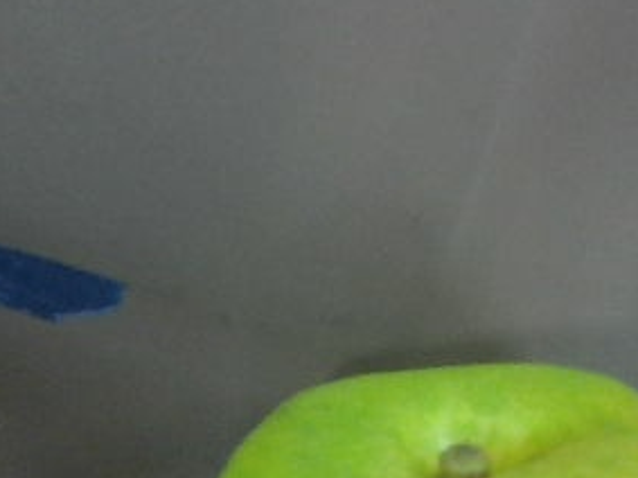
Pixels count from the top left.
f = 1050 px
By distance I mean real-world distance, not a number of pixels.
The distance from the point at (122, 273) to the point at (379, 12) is 6.2 cm.
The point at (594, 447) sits 14.2 cm from the camera.
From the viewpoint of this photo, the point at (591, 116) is 18.0 cm away.
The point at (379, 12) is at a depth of 17.7 cm.
